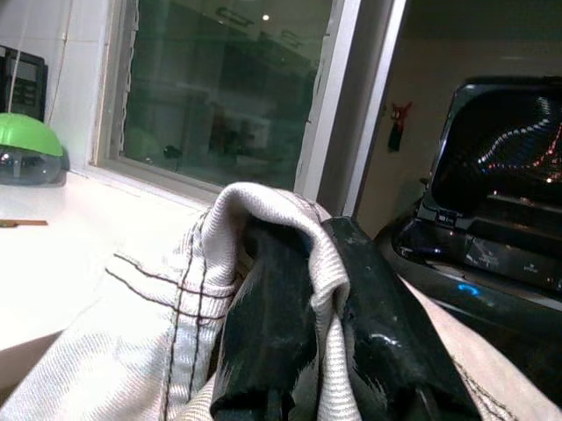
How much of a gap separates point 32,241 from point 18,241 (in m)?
0.013

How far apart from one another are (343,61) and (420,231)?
57.6 centimetres

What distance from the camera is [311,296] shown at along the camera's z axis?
0.210 feet

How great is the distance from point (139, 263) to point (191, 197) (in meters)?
0.647

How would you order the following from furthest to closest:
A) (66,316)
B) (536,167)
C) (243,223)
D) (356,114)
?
(536,167)
(356,114)
(66,316)
(243,223)

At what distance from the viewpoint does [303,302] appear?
0.202ft

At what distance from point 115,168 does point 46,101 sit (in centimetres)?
25.8

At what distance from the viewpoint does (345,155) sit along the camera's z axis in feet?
1.837

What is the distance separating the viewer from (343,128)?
20.72 inches

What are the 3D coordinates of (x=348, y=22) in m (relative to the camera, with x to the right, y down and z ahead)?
(0.092, -0.255, 0.491)

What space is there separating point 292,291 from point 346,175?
0.531 meters

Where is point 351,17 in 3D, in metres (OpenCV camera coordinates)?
(0.096, -0.260, 0.488)

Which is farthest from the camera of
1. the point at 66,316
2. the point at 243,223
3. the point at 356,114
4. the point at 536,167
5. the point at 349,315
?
the point at 536,167

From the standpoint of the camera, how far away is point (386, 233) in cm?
68.7

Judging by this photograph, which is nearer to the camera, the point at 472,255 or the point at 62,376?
the point at 62,376

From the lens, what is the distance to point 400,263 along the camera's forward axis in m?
0.593

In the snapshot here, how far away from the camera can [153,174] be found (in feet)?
2.595

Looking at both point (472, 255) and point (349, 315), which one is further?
point (472, 255)

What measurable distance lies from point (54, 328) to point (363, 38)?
1.656 feet

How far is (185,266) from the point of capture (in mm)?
87

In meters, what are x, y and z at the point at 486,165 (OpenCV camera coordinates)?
(0.471, -0.095, 0.818)

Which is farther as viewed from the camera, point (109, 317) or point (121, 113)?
point (121, 113)

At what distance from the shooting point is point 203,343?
85 millimetres
